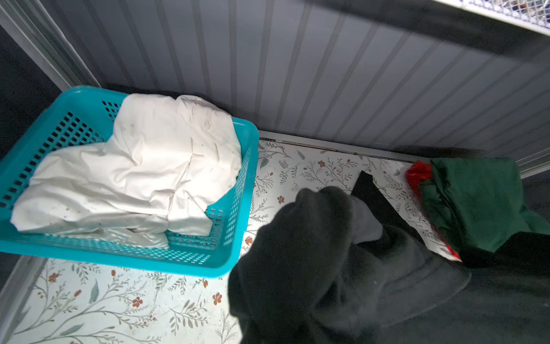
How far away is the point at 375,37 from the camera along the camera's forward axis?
0.32 meters

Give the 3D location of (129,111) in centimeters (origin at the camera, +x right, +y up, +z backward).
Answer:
(-27.1, 10.6, -35.8)

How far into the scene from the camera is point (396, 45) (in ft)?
1.08

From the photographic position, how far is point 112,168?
0.38 metres

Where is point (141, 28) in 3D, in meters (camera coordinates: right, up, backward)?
(-0.229, 0.230, -0.331)

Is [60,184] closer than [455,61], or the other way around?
[60,184]

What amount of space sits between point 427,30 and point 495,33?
0.352ft

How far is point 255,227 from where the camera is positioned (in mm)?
403

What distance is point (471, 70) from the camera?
35.8 centimetres

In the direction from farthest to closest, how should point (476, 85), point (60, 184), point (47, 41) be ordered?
1. point (476, 85)
2. point (47, 41)
3. point (60, 184)

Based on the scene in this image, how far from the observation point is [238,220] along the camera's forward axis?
29.9 centimetres

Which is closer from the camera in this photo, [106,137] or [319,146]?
[106,137]

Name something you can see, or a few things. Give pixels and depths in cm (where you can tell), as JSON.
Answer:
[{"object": "cream-white t-shirt", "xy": [149, 163], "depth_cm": 40.7}, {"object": "red t-shirt", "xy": [418, 173], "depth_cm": 51.0}, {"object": "turquoise basket", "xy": [235, 193]}]

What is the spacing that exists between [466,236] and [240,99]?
55.9 cm

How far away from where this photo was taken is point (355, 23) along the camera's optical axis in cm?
30.6

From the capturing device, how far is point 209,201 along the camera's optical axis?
1.310ft

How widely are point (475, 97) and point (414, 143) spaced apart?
0.16 m

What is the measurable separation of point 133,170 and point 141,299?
0.738ft
